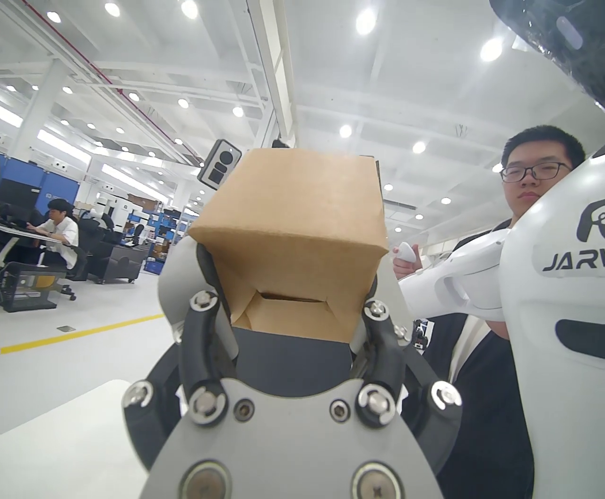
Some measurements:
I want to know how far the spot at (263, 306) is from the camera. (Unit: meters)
Roughly 0.119 metres
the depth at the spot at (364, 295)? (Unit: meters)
Roughly 0.101 metres
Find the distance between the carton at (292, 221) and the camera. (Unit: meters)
Roughly 0.090 metres
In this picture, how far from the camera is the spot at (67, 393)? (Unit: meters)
Roughly 1.267 metres
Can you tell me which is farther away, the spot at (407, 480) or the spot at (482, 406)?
The spot at (482, 406)
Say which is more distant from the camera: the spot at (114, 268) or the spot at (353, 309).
The spot at (114, 268)
